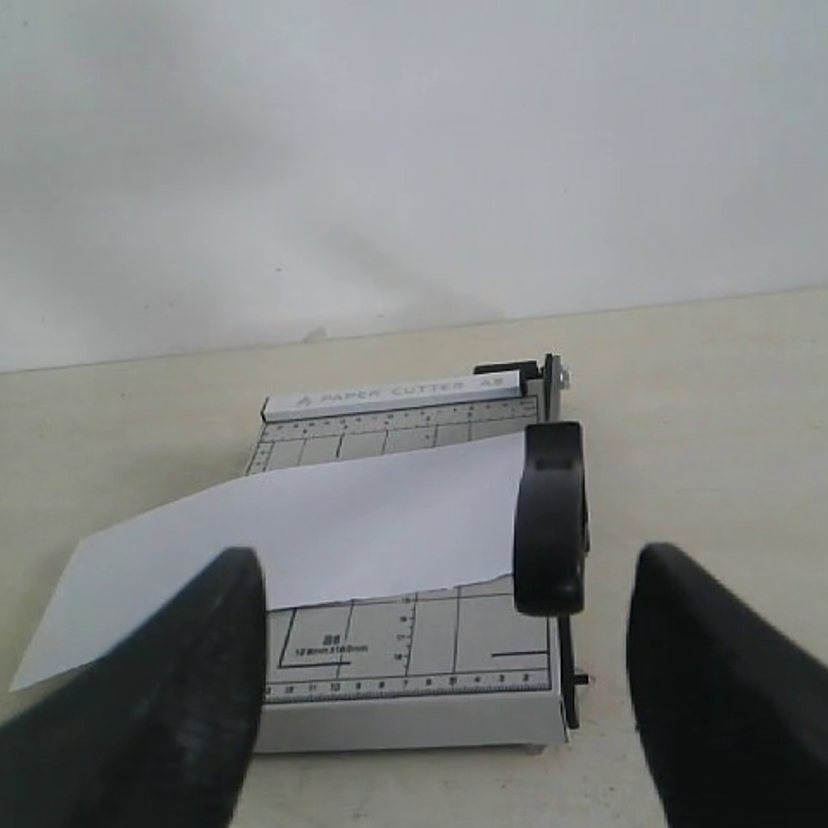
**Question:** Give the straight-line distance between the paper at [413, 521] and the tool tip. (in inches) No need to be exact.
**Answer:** Around 12 in to the paper at [413, 521].

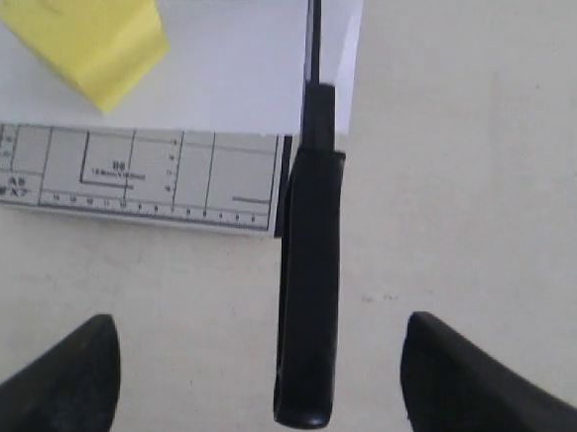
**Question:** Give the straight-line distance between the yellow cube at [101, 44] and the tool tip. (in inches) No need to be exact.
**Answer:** Around 8 in to the yellow cube at [101, 44].

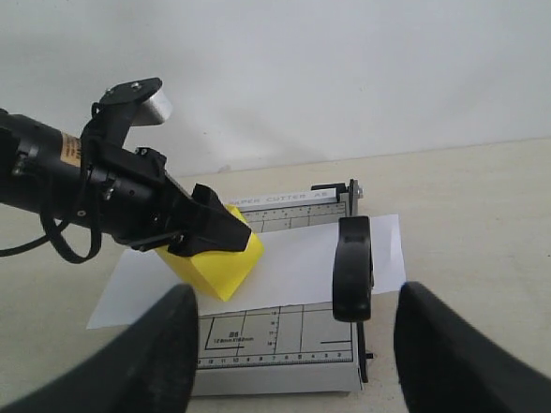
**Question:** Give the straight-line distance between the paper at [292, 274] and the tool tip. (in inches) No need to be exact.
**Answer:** Around 12 in to the paper at [292, 274].

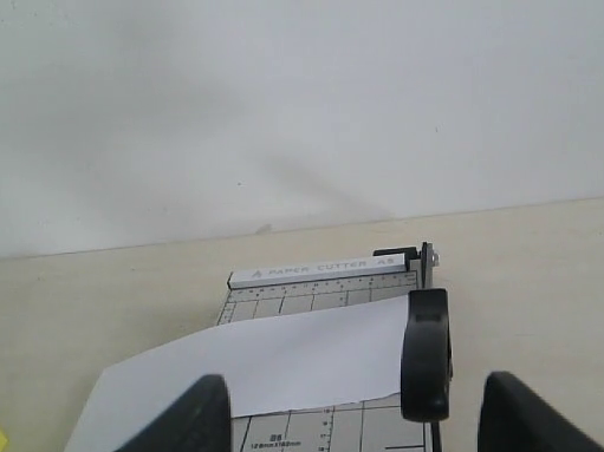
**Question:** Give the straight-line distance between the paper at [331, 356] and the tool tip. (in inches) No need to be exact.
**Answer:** Around 12 in to the paper at [331, 356].

